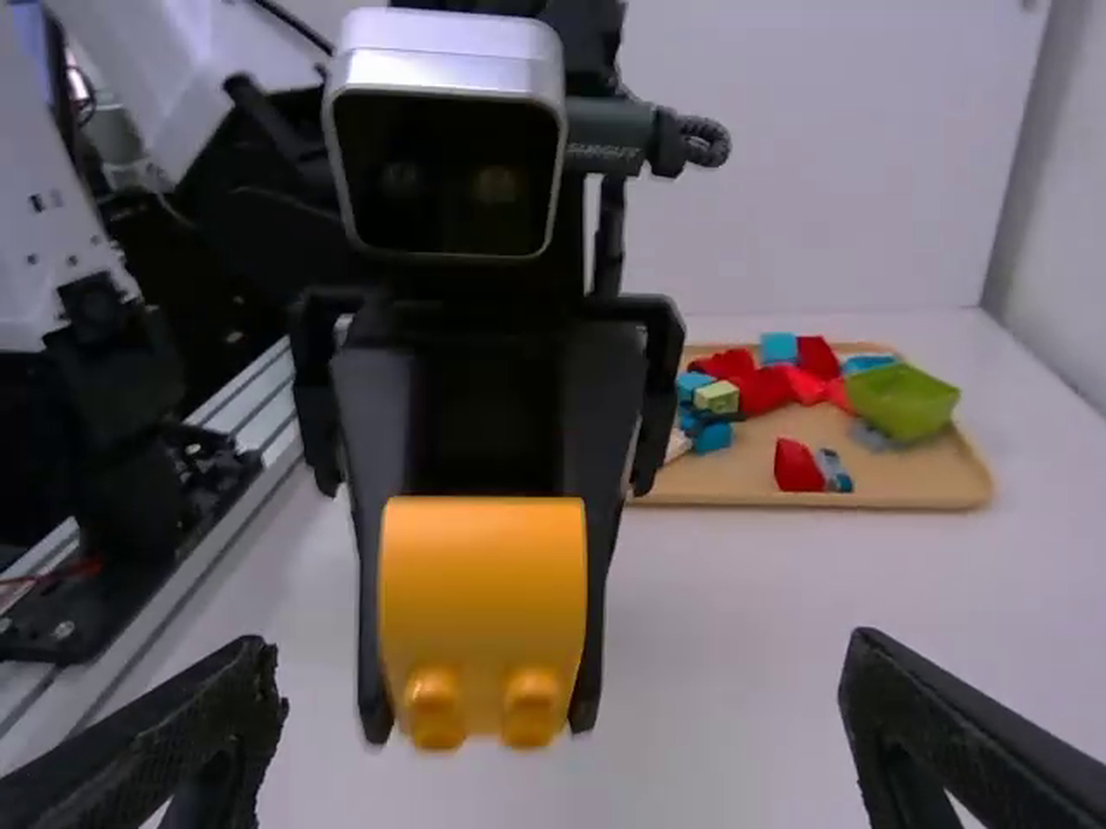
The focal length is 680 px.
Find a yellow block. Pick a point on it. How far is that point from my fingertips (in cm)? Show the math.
Where the fingertips would meet: pixel (560, 671), depth ~ 9.5 cm
Yellow block: pixel (481, 586), depth ~ 10.6 cm
Forward = object depth - fingertip depth = 10.6 - 9.5 = 1.1 cm
Right of the fingertips ~ -1.2 cm
Down from the fingertips ~ -0.9 cm
Total distance = sqrt(forward**2 + right**2 + down**2) = sqrt(1.1**2 + (-1.2)**2 + (-0.9)**2) = 1.9 cm
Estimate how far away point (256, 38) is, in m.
0.25
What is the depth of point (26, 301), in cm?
32.5
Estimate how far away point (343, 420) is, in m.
0.15
